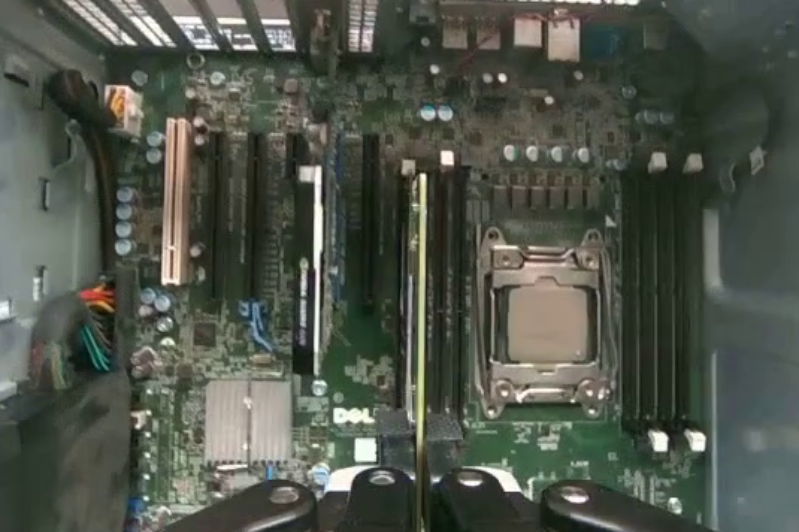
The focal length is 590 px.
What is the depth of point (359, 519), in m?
0.101
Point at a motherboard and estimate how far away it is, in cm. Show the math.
Location: (360, 242)
Opposite edges: (124, 296), (691, 280)
Size in the image = √((691 - 124)² + (296 - 280)²) = 567 px
Physical size ≈ 30.5 cm
Depth = focal length · physical size / size in the image = 590 · 30.5 / 567 = 31.7 cm
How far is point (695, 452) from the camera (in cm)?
32.1
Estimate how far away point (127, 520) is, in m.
0.304
